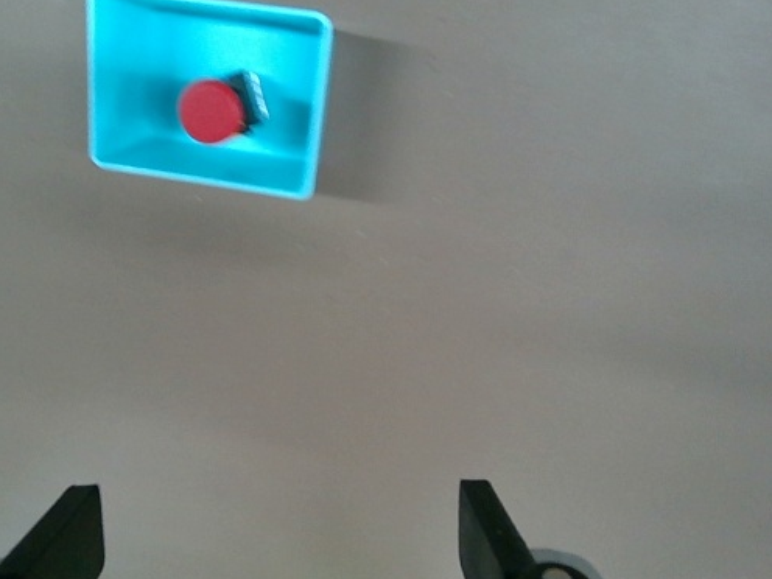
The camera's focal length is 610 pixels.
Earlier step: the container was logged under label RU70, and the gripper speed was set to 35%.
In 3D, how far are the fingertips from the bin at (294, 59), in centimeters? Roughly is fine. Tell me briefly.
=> Distance from the fingertips to the bin at (294, 59): 32cm.
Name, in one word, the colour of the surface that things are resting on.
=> Grey
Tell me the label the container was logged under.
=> The container was logged under label RU70.
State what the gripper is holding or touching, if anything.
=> Nothing, the jaws are empty
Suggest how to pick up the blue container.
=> Grip one rim and keep it level
